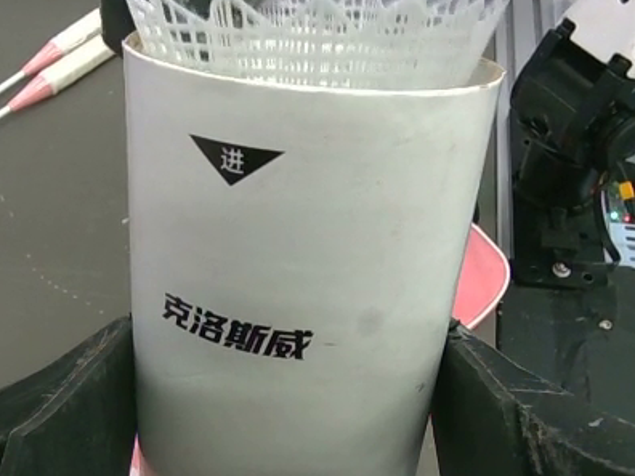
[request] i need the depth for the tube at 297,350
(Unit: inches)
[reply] It's 3.8 in away.
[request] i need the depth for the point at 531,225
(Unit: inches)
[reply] It's 20.5 in away.
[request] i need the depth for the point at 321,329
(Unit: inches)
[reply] It's 3.7 in away.
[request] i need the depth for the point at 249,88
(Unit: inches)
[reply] It's 3.2 in away.
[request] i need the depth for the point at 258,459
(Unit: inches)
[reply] It's 4.1 in away.
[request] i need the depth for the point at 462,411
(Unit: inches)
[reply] It's 4.5 in away.
